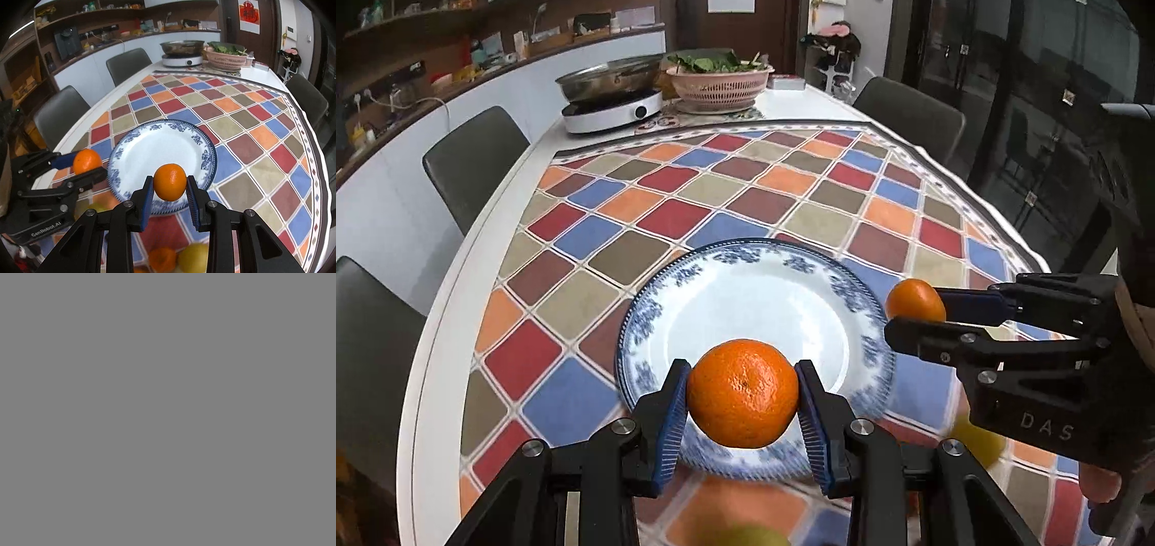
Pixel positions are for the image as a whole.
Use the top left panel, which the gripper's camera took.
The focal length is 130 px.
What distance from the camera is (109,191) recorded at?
221 millimetres

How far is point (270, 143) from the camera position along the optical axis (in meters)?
0.243

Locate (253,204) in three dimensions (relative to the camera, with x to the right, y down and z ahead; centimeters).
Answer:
(14.2, 10.2, 17.0)

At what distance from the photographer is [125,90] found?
1.678 ft

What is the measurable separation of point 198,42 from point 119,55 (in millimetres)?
534

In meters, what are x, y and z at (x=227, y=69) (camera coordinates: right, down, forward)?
(0.293, -0.380, 0.531)

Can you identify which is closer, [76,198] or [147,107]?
[76,198]

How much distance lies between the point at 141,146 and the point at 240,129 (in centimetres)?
24.0

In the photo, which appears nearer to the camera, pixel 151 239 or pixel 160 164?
pixel 151 239

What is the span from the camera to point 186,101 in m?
0.382

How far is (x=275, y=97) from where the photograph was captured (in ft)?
1.216

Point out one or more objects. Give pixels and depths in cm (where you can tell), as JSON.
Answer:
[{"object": "orange", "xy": [163, 259]}, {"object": "plate", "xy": [136, 147], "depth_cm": 28.1}]

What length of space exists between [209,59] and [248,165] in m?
0.583

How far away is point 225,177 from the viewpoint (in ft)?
0.699

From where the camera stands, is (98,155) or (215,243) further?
(98,155)

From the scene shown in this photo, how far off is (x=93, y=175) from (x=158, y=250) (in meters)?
0.127

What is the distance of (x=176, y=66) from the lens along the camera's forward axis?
65.1 centimetres

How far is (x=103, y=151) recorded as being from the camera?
294mm
